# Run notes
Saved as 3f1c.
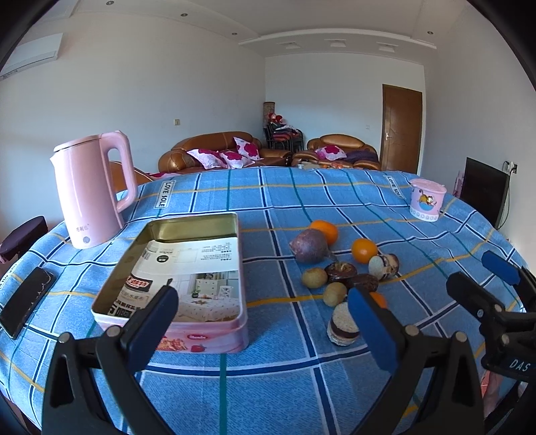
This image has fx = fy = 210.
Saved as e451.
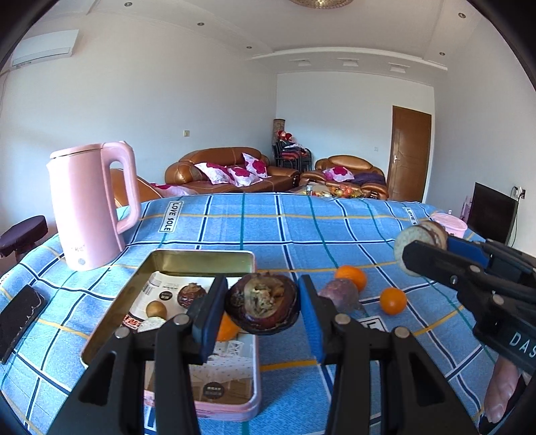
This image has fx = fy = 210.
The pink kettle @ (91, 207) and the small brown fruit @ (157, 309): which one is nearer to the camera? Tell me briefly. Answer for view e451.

I'd say the small brown fruit.

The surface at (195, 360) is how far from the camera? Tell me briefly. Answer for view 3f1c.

Estimated at 5.7 inches.

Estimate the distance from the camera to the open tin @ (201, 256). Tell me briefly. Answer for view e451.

Looks like 10.6 inches.

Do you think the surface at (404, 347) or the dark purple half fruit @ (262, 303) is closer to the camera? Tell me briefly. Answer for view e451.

I'd say the surface at (404, 347).

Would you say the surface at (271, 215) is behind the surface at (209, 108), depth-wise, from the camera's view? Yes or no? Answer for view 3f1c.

no

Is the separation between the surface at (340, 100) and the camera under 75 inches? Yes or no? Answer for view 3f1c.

no

